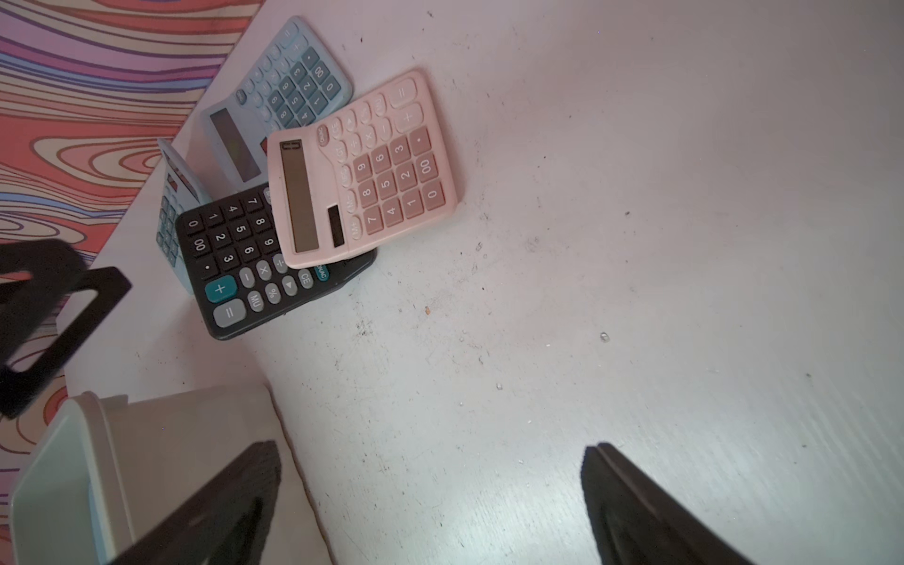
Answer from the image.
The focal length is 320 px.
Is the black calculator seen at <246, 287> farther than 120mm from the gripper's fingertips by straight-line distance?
yes

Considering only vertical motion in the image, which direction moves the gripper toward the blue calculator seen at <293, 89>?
up

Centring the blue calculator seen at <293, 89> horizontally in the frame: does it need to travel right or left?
right

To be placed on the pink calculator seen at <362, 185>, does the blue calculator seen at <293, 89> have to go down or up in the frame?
down

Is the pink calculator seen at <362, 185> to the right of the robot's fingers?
no

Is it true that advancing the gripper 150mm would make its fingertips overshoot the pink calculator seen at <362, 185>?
no

